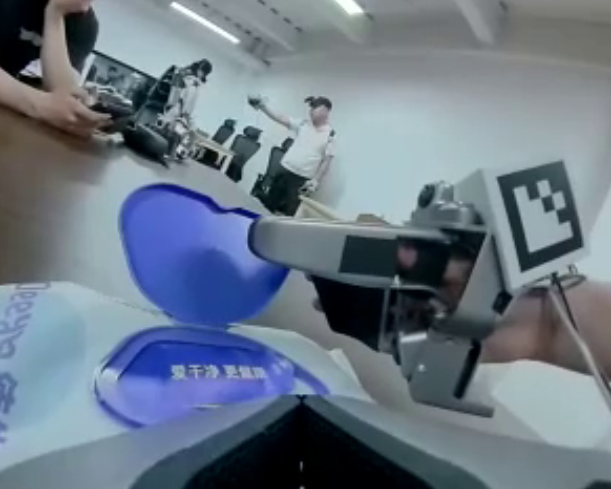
I need to know which of the surface at <22, 131> and the surface at <513, 93> is farther from the camera. Answer in a sentence.
Of the surface at <22, 131> and the surface at <513, 93>, the one farther from the camera is the surface at <513, 93>.
Which is farther from the spot the photo was taken from, the surface at <378, 213> or the surface at <313, 55>? Answer in a sentence.
Ranking the surface at <378, 213> and the surface at <313, 55> by depth, the farther comes out as the surface at <313, 55>.
Is the gap between the camera and the surface at <460, 126> smaller than 300 centimetres? (yes/no)
yes
What depth does the camera see the surface at <150, 36> at? Answer in centimetres. Answer in a sentence.
Looking through the camera, the surface at <150, 36> is about 429 centimetres away.
How far off is the surface at <148, 68> from whoever took this picture? Answer in centimetres. Answer in a sentence.
In camera coordinates, the surface at <148, 68> has a depth of 449 centimetres.
Please compute the straight-line distance between the surface at <313, 55> and the surface at <150, 36>. Answer in centimetres. Answer in a sentence.
The actual distance between the surface at <313, 55> and the surface at <150, 36> is close to 279 centimetres.
